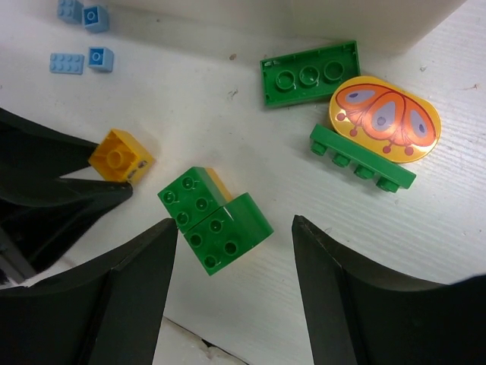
forward TCP travel left to the long green brick located at (396, 178): 0.029 m
lateral gap from the gripper to the long green brick located at (396, 178): 0.091 m to the right
